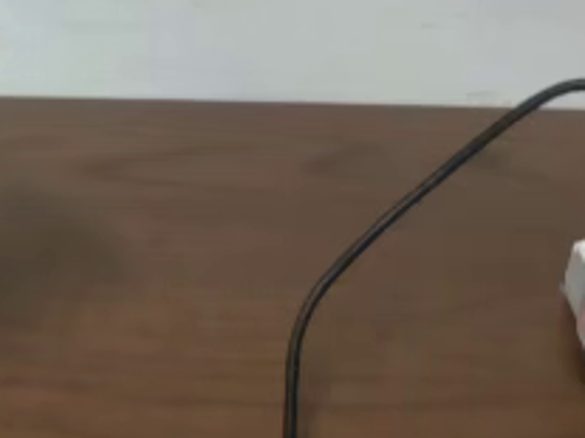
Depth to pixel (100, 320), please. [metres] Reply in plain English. Pixel (100, 320) sits 0.405 metres from the camera.
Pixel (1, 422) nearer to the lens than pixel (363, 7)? yes
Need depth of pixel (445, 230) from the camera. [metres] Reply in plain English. The scene depth at pixel (445, 230) is 0.481 metres.
